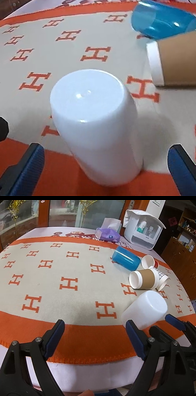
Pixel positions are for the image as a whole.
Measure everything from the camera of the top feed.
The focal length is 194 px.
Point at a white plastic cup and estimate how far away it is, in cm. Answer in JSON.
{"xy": [98, 125], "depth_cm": 11.1}
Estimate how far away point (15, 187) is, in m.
0.074
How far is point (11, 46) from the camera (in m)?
0.442
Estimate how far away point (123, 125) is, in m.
0.119
